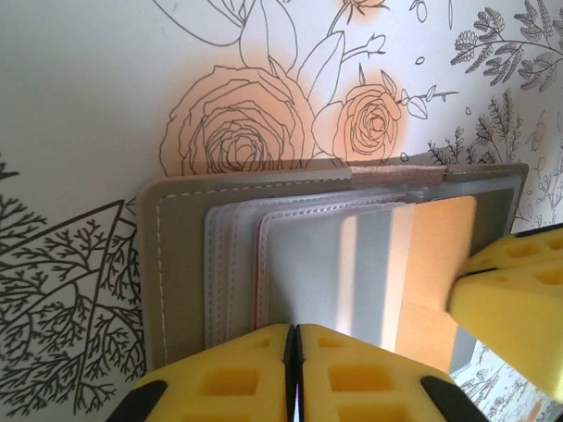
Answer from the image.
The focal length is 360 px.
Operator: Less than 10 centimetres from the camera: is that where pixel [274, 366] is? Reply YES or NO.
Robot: YES
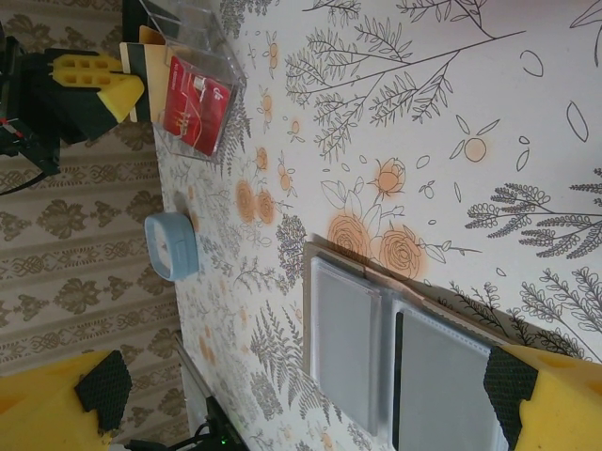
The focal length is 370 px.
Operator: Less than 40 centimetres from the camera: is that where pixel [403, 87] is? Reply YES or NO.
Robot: YES
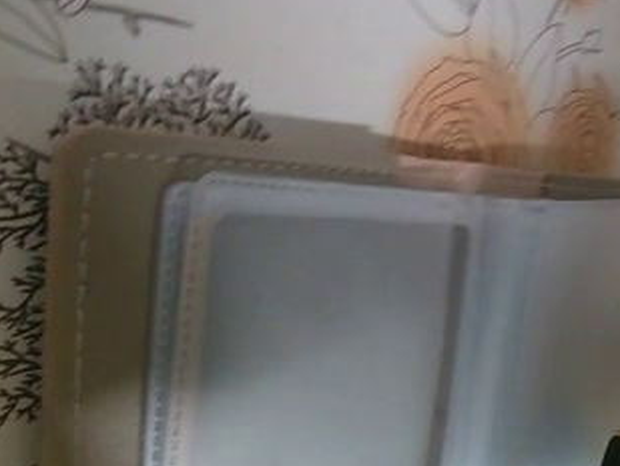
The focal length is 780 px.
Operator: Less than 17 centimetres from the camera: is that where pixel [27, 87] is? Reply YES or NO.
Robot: YES
